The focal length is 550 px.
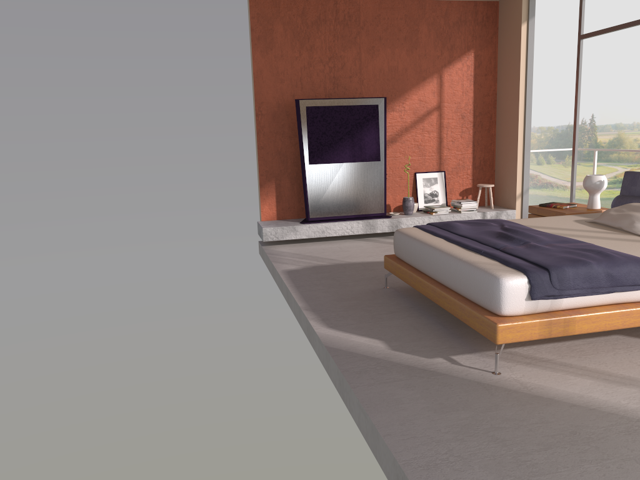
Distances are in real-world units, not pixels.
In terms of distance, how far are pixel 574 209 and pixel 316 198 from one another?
3062mm

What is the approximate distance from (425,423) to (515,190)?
5.66 m

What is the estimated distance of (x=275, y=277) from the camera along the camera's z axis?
6037 mm

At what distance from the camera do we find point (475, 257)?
12.1 feet

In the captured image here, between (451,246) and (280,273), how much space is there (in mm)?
2214

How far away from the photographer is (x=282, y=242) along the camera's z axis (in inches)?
292

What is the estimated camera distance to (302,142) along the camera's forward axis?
7077 mm

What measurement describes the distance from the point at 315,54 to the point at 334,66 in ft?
0.94

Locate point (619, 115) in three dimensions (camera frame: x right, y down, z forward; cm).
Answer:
(1166, -485, 2157)

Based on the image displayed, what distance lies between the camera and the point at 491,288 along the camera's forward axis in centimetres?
330

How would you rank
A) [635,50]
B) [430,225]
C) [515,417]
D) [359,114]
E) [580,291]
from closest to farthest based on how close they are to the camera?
[515,417], [580,291], [430,225], [359,114], [635,50]

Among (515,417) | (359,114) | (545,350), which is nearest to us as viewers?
(515,417)

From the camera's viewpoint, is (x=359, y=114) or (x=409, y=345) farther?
(x=359, y=114)

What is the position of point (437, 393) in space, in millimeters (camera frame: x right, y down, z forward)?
(640, 838, 3027)

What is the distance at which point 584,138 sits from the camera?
22.3 meters

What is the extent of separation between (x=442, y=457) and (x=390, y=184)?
225 inches

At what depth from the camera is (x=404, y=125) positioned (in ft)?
25.5

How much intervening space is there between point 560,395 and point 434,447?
0.89 m

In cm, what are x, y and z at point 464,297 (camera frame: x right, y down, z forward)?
(96, 39, 369)

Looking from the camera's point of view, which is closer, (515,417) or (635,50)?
(515,417)

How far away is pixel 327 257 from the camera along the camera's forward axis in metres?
6.42

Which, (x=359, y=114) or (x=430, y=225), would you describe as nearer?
(x=430, y=225)

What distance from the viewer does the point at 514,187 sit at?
25.3 ft
